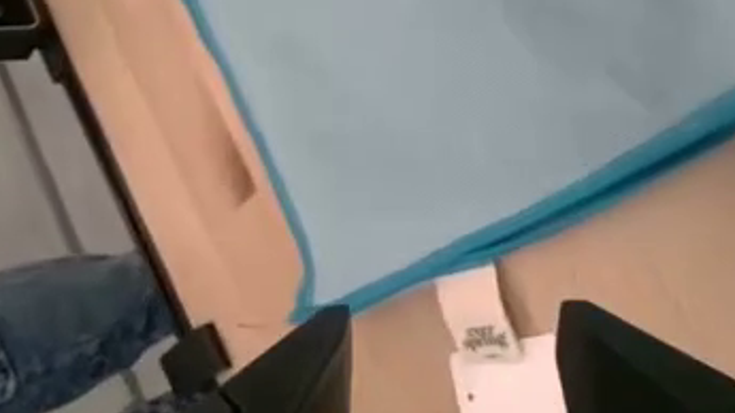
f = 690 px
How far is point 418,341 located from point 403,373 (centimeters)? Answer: 1.6
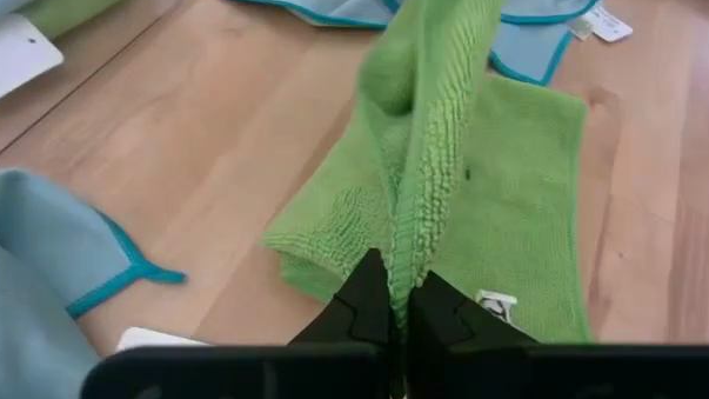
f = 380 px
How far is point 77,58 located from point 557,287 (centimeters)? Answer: 33.8
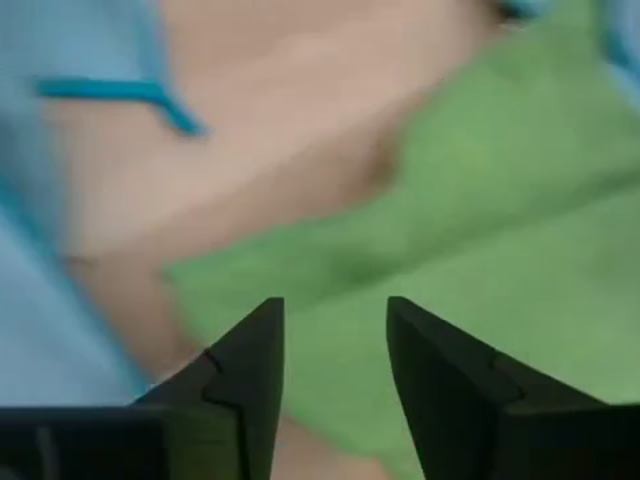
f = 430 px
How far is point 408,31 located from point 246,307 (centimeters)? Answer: 16.7
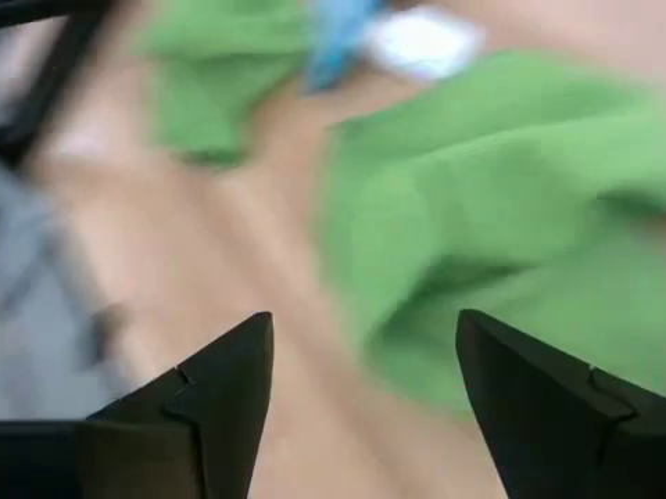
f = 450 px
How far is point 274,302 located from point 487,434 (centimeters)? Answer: 25.3
